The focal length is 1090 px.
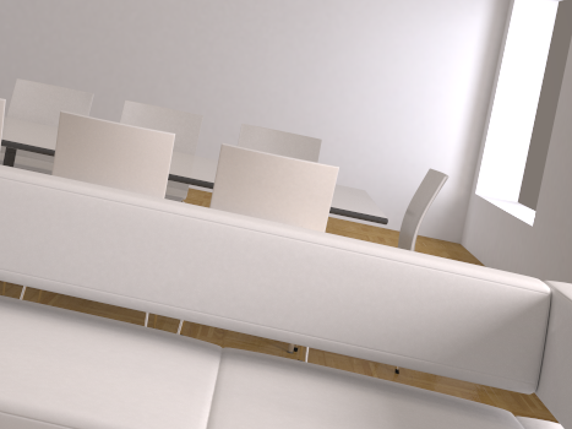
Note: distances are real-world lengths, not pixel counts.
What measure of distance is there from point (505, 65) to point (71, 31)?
4.22 metres

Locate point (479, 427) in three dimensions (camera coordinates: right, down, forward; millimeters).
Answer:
(439, 482, 2617)

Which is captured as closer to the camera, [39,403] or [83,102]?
[39,403]

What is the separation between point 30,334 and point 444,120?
337 inches

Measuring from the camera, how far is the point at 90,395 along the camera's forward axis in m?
2.19

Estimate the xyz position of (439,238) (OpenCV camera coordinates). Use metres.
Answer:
(1.48, 0.22, 10.84)

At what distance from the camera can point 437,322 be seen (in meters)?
2.69

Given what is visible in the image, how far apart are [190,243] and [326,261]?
0.33 metres

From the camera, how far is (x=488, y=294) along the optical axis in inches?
106

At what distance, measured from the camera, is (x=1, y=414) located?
2.06 meters

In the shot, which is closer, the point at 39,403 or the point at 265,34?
the point at 39,403

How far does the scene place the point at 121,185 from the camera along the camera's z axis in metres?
4.36

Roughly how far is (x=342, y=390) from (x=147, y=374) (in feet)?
1.63

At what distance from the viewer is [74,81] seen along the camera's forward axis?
10628 mm

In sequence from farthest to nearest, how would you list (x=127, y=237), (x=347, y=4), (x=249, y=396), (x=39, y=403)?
(x=347, y=4) → (x=127, y=237) → (x=249, y=396) → (x=39, y=403)

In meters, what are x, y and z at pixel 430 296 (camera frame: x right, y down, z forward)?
(0.34, 0.19, 2.69)

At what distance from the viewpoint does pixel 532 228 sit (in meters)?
8.26

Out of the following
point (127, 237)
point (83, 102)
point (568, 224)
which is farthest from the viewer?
point (568, 224)

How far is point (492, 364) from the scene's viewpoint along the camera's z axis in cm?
269

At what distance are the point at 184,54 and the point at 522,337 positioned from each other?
27.1ft

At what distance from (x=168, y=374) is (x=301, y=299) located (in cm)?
40

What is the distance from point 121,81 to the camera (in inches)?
419

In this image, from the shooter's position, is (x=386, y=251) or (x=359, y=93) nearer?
(x=386, y=251)
